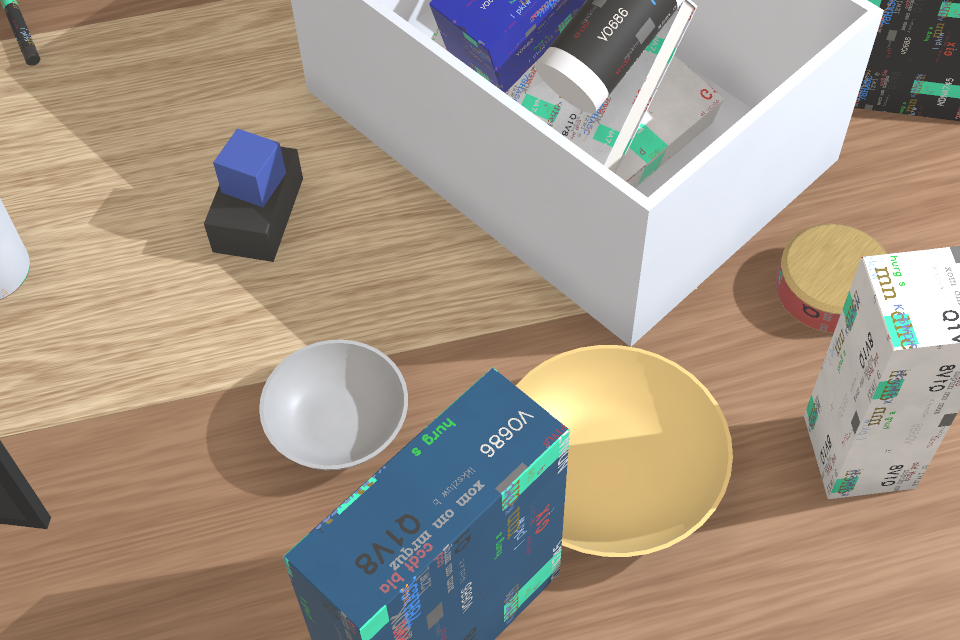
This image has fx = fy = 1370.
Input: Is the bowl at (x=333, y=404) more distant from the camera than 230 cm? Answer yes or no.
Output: no
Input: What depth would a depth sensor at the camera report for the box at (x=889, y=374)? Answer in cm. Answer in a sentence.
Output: The depth is 83.5 cm.
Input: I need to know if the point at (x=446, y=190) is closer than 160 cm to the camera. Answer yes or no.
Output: yes
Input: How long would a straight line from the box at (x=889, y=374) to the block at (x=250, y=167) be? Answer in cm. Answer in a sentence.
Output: I'd say 50.4 cm.
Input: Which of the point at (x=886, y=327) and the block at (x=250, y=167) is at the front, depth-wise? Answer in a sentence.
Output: The point at (x=886, y=327) is nearer the lens.
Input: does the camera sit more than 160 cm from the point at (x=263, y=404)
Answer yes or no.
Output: no
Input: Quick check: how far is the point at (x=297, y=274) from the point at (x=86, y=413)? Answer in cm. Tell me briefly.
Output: Roughly 19.5 cm.
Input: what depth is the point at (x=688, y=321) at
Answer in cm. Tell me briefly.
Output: Around 106.6 cm.
